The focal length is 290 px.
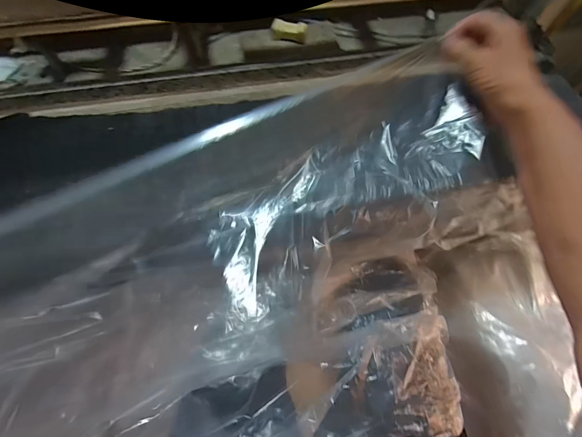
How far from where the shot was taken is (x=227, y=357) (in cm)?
39.1

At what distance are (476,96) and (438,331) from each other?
1.118ft

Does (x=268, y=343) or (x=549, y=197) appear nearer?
(x=549, y=197)

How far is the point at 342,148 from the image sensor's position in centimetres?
37.1

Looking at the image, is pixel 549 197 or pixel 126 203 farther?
pixel 126 203

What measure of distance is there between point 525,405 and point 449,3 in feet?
2.53

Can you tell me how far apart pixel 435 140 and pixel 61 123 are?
1.612 ft

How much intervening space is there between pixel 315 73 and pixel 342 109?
0.275 ft

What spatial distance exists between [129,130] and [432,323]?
1.719ft

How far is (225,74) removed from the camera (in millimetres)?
422

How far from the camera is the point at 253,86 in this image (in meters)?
0.43

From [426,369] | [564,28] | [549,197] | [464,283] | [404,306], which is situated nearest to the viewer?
[549,197]

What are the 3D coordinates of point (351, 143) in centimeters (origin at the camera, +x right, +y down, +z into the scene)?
(7.7, -9.5, 37.3)

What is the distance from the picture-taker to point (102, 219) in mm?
340

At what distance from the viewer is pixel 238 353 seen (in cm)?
39.5

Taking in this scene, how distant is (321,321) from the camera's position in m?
0.42

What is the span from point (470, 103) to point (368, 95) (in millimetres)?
120

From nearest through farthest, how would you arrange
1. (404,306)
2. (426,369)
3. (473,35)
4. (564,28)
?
(473,35) < (426,369) < (404,306) < (564,28)

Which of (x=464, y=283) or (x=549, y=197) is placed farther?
(x=464, y=283)

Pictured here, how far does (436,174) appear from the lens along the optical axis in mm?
370

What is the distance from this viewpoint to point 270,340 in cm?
40.7

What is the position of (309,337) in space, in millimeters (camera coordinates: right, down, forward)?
(27, 168, 415)

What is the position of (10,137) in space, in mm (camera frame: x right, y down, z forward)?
(-355, -102, 370)
